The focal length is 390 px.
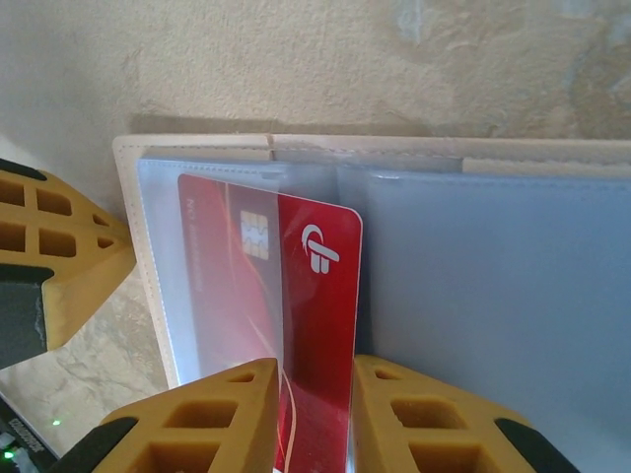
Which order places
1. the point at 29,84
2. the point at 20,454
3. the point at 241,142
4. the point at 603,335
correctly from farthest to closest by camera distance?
the point at 20,454, the point at 29,84, the point at 241,142, the point at 603,335

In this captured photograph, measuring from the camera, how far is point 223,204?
9.6 cm

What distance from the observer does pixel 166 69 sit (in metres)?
0.106

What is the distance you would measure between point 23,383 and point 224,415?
1.034 feet

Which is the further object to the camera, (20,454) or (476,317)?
(20,454)

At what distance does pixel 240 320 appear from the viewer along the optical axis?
0.346 feet

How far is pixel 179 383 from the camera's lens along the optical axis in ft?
0.472

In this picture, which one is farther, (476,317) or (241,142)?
(241,142)

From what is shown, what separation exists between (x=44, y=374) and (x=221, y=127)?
252mm

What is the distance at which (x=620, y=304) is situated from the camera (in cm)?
6.2

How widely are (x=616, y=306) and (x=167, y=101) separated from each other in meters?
0.113

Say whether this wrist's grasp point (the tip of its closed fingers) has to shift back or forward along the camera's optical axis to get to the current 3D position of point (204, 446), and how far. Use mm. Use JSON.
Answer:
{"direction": "back", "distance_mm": 35}

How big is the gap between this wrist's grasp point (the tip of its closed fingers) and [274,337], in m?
0.014

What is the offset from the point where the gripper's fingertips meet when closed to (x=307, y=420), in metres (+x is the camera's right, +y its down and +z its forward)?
(-0.002, 0.013, 0.004)

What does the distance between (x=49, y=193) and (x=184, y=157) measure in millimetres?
55

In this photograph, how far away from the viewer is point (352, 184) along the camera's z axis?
0.271ft

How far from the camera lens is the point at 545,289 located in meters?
0.068

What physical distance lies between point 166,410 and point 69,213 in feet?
0.304

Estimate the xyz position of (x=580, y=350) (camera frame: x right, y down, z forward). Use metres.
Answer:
(0.047, 0.021, 0.068)

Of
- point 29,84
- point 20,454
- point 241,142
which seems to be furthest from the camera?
point 20,454

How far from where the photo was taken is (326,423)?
0.306ft

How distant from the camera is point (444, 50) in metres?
0.068

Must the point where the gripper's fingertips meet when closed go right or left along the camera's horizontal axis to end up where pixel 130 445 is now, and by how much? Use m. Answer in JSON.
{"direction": "left", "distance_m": 0.028}

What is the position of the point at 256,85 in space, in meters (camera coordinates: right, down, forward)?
(-0.013, -0.035, 0.091)

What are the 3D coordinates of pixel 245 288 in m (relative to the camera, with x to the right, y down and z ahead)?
(-0.018, 0.014, 0.100)

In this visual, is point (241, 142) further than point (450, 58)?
Yes
